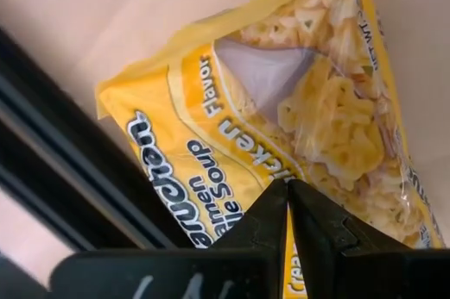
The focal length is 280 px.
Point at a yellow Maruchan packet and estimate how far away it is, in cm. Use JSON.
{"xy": [258, 104], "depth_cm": 9.4}
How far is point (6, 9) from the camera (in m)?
0.127
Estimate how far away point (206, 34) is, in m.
0.096
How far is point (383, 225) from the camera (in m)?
0.107
